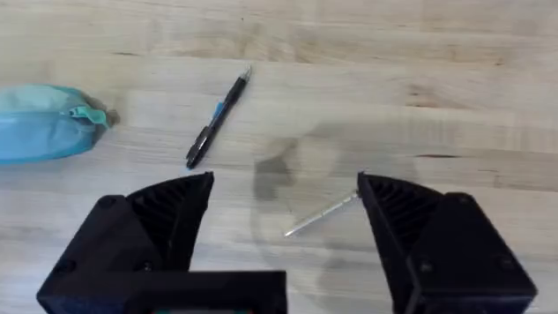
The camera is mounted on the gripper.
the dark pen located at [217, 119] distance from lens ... 39.5 centimetres
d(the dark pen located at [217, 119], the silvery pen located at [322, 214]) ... 17.3 centimetres
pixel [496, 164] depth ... 38.3 centimetres
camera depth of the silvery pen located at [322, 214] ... 39.5 centimetres
